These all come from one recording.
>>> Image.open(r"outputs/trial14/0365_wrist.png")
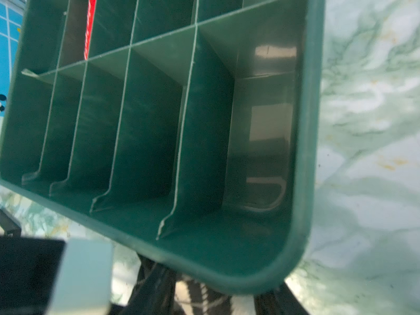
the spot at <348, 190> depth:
116 millimetres
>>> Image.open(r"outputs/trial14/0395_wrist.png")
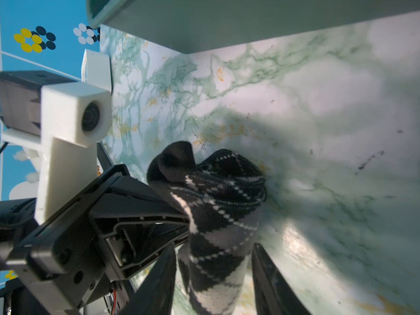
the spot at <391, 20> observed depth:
76 millimetres
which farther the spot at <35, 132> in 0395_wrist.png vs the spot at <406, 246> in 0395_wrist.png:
the spot at <35, 132> in 0395_wrist.png
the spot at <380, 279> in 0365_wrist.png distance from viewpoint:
105 millimetres
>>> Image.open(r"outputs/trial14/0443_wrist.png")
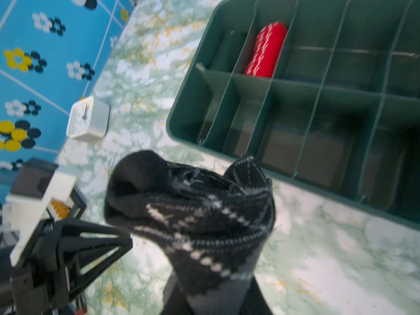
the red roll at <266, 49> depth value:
256 millimetres
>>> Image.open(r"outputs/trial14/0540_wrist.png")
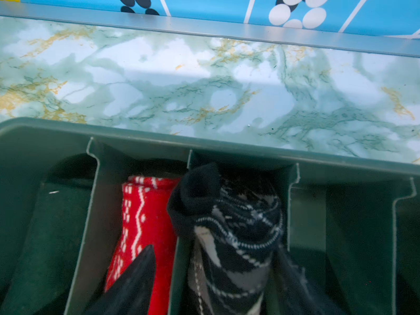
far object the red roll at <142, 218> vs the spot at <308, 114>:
the spot at <308, 114>
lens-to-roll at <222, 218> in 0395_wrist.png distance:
90 millimetres
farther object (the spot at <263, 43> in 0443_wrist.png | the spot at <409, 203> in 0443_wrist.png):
the spot at <263, 43> in 0443_wrist.png
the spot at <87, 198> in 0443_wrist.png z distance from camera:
398 millimetres
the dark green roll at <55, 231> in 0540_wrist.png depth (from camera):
118 millimetres
